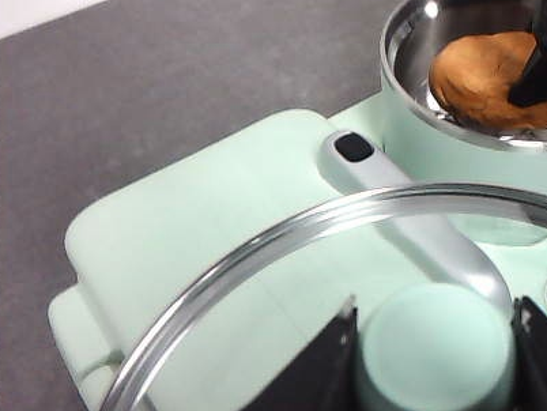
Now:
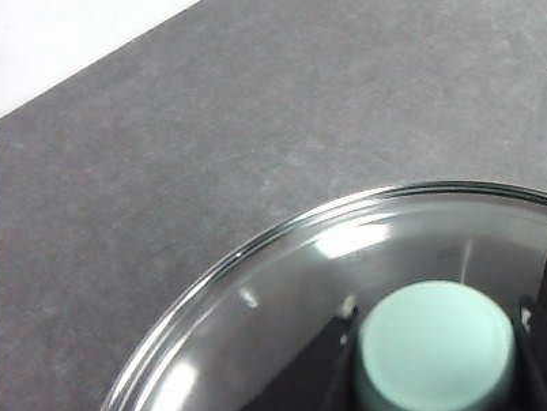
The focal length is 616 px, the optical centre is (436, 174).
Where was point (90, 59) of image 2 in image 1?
out of view
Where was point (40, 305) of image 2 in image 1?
[270, 50]
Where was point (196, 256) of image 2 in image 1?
[360, 44]
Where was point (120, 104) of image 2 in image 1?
out of view
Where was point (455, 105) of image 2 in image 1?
out of view
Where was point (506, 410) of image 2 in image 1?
on the gripper
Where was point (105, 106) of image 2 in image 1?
out of view
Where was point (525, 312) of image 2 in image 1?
on the gripper
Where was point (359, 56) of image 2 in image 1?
out of view
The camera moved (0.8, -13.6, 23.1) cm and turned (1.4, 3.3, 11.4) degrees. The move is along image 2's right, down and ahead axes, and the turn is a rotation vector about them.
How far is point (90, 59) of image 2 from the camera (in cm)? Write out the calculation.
In image 1: out of view, so can't triangulate
Depth ≈ 47.1 cm
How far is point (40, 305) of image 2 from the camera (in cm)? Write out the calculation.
In image 1: (270, 50)
Lens distortion: small
With the camera's turn undone = (270, 50) rotated by (-1.4, -3.3, -11.4) degrees = (212, 103)
Disparity in y = 103 − 305 = -202 px
Pixels from centre = 103 − 174 = -71 px
Depth = (focal length × move down − pixels from centre × move ahead) / disparity = (616 × (-13.6) − (-71) × 23.1) / (-202) = (-8377.6 − (-1640.1)) / (-202) = -6737.5 / (-202) = 33.4 cm
